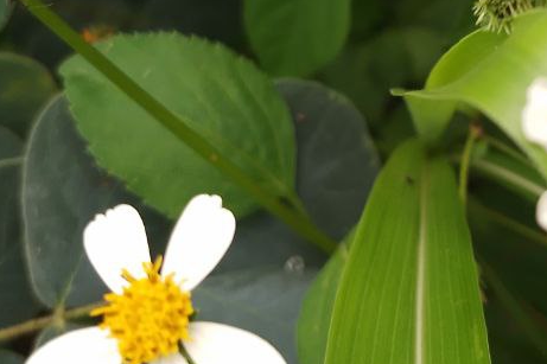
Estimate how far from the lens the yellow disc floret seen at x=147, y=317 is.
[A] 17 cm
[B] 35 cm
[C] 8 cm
[A] 17 cm

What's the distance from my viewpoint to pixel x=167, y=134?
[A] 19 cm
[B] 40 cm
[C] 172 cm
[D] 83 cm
[A] 19 cm

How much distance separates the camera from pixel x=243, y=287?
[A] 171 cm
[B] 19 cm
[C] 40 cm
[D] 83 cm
[B] 19 cm

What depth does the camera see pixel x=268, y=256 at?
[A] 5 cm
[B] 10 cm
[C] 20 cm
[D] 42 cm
[C] 20 cm

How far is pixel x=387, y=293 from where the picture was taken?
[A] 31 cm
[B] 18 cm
[B] 18 cm

